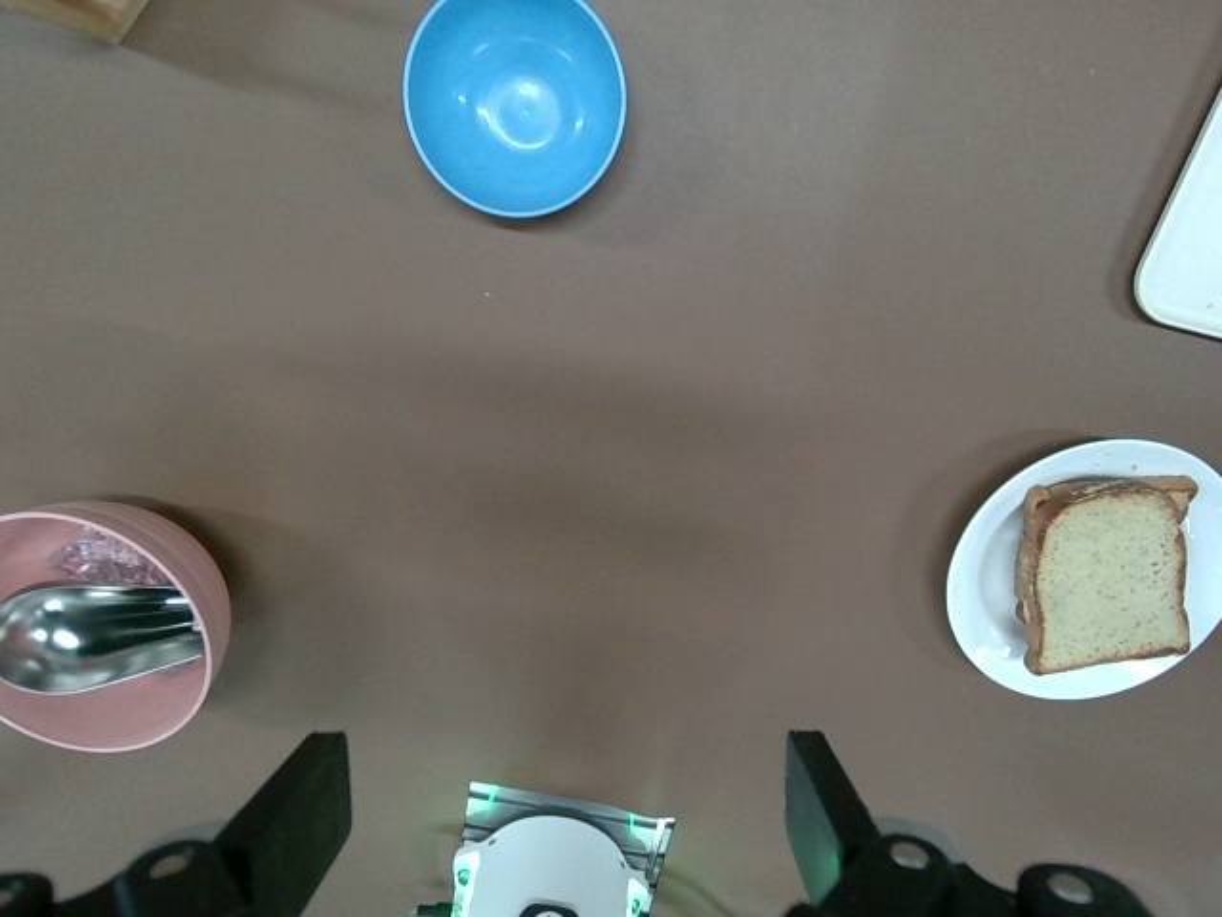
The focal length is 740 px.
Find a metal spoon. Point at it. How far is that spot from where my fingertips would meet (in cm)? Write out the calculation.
Where the fingertips would meet: pixel (570, 746), depth ≈ 16.4 cm
Metal spoon: pixel (69, 639), depth ≈ 55.9 cm
Ahead = object depth − fingertip depth = 55.9 − 16.4 = 39.5 cm
Right of the fingertips ≈ -40.7 cm
Down from the fingertips ≈ 6.9 cm
Distance = √(ahead² + right² + down²) = √(39.5² + (-40.7)² + 6.9²) = 57.1 cm
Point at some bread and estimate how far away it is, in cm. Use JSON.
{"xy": [1100, 574], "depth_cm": 53.4}
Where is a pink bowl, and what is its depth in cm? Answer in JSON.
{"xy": [142, 711], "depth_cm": 58.1}
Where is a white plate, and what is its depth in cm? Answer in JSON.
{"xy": [986, 625], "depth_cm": 60.2}
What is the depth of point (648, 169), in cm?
50.6
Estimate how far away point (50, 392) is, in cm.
56.6
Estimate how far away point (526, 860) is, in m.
0.649
